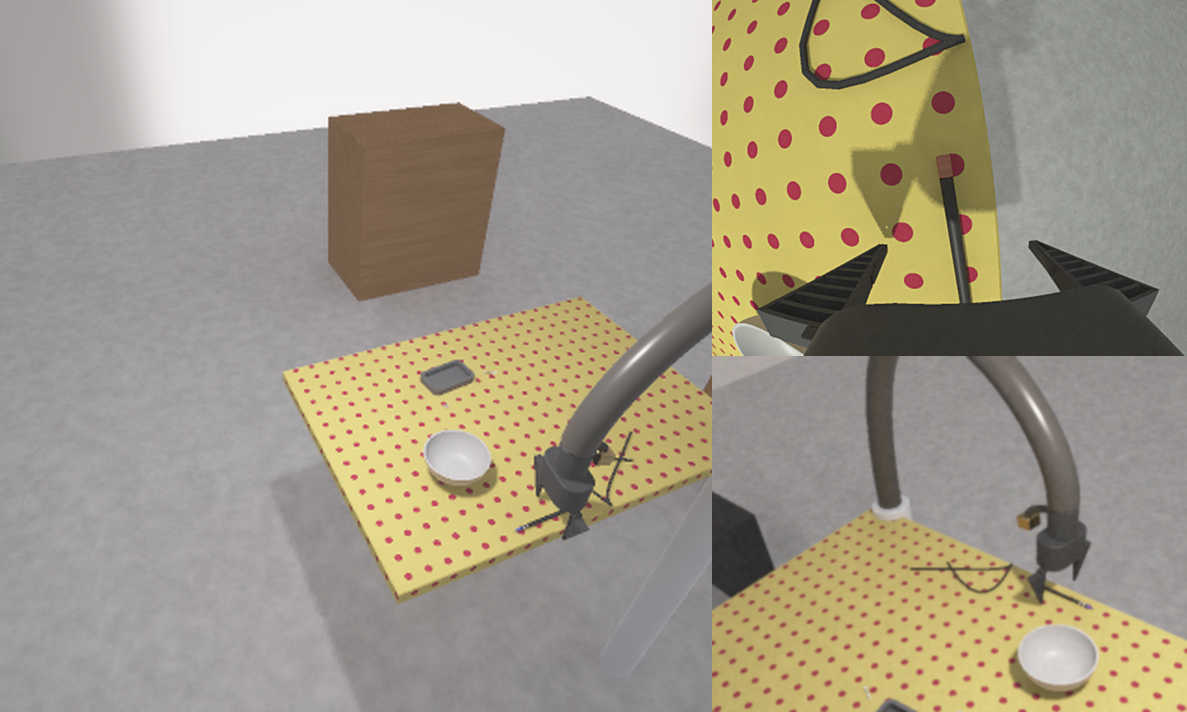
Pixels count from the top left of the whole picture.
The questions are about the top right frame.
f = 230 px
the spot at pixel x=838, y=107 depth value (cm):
12.6
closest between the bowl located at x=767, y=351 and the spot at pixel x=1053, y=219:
bowl located at x=767, y=351
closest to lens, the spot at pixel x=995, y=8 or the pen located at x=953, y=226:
pen located at x=953, y=226
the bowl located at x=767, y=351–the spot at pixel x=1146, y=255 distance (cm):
197.6
